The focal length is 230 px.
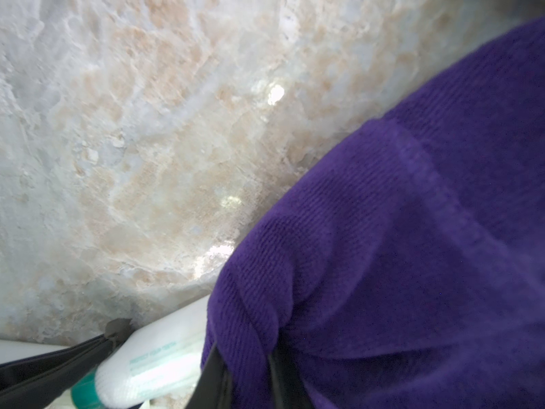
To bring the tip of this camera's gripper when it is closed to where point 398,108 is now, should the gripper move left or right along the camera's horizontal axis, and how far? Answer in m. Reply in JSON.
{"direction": "right", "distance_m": 0.053}

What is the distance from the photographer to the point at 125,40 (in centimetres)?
9.0

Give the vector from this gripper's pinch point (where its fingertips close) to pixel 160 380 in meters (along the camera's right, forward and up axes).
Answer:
(-0.050, 0.016, -0.032)

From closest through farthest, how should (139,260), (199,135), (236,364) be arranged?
(236,364) < (199,135) < (139,260)

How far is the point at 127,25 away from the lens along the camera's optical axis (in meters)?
0.089

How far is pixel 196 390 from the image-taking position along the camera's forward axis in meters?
0.062

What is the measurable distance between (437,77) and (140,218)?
138mm

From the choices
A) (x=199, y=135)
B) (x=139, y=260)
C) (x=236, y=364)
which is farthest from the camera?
(x=139, y=260)

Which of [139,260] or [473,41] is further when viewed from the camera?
[139,260]

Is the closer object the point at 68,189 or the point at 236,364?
the point at 236,364

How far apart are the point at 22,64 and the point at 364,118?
0.501ft

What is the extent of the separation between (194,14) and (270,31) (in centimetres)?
3.0

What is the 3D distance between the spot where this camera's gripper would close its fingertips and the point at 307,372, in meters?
0.036

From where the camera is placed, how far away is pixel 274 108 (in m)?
0.093

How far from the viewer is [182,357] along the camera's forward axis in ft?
0.360

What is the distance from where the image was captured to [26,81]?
0.099 metres

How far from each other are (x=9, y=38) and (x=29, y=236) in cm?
9.6

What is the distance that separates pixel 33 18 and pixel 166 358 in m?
0.156

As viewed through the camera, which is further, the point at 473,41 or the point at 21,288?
the point at 21,288

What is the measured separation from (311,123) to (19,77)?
13.6cm

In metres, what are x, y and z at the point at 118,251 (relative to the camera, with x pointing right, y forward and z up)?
(-0.085, 0.121, -0.024)

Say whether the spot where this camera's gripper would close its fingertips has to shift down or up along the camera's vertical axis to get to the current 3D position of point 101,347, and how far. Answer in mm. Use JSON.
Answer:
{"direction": "down", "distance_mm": 19}

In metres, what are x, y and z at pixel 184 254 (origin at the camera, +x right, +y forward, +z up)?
(-0.047, 0.118, -0.025)

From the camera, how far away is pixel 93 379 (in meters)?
0.110

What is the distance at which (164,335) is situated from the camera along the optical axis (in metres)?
0.114

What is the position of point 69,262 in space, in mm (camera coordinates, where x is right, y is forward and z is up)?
(-120, 126, -32)

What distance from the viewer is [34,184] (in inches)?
4.48
